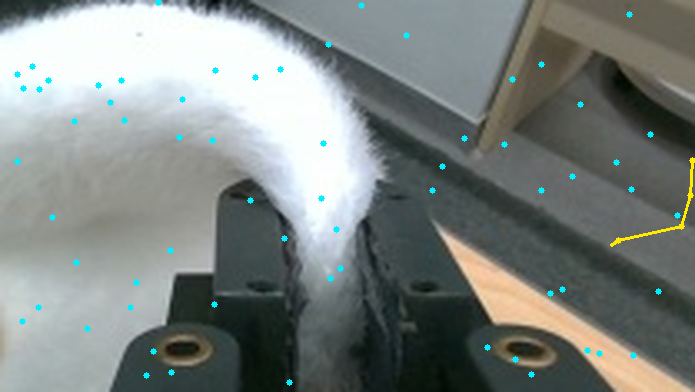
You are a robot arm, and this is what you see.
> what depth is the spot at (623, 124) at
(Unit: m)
1.83 m.
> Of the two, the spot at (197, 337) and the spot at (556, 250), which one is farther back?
The spot at (556, 250).
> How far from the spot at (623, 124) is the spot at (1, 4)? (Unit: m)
1.51 m.
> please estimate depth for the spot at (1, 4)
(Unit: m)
1.61 m.
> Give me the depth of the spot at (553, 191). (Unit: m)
1.59 m.
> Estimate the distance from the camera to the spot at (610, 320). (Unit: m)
1.36 m.
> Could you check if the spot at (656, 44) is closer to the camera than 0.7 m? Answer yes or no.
No.
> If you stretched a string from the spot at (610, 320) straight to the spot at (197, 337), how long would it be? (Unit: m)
1.39 m.
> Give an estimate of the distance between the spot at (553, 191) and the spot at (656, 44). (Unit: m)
0.37 m.
